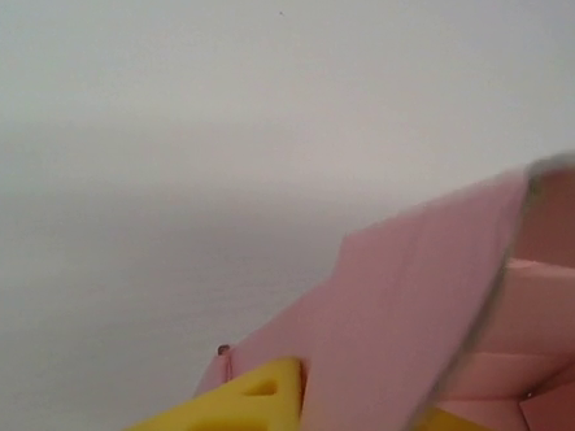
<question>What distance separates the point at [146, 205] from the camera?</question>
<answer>226 mm</answer>
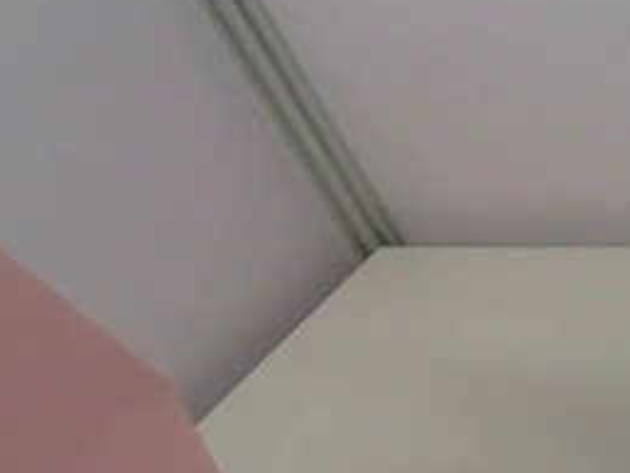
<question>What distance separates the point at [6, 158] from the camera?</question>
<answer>772 mm</answer>
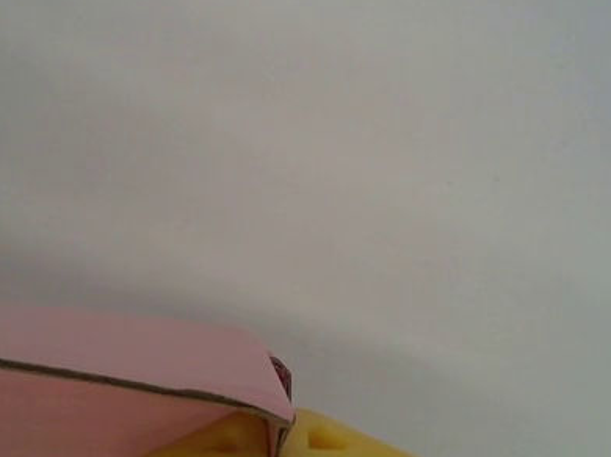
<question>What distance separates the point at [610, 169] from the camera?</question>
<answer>314 mm</answer>
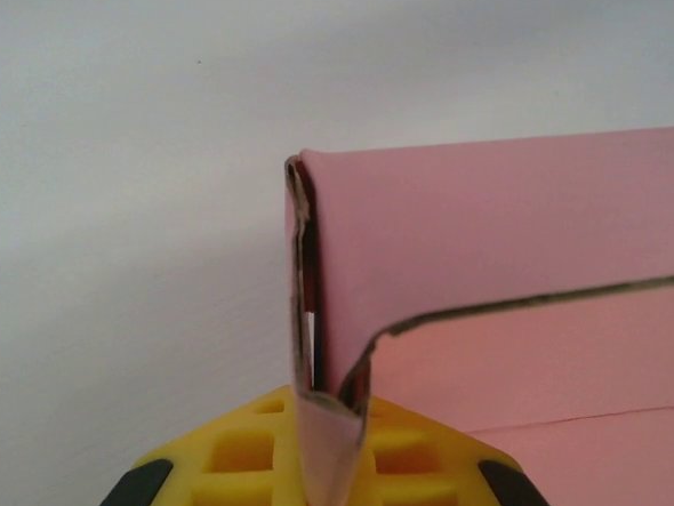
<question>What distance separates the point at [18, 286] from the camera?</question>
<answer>163 mm</answer>
